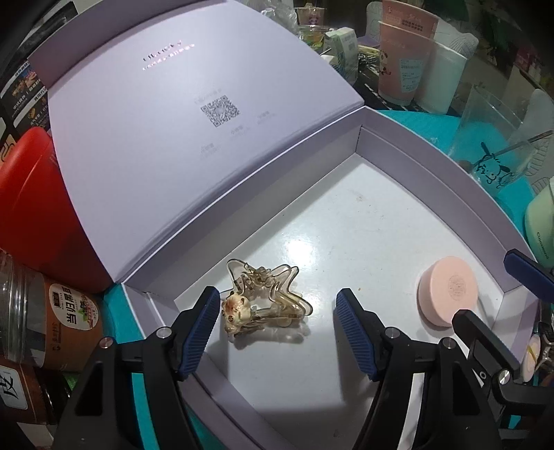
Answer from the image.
What is the distance between the camera and the box floor at pixel 346,242 in cm?
15.1 centimetres.

I want to know how far the surface at 297,73 is from the camera. Report lengths in cm.
Somewhere near 12.7 centimetres.

How far does the surface at 312,203 lie from the point of view of this shot in cm?
Looks like 16.8 centimetres.

Is it the surface at 143,252 or the surface at 334,124 that's farther from the camera?
That would be the surface at 334,124.

Tell me how far it is between the surface at 166,210 and the box floor at pixel 346,242. Report lengths in cm.
Best guess: 12.2 centimetres.

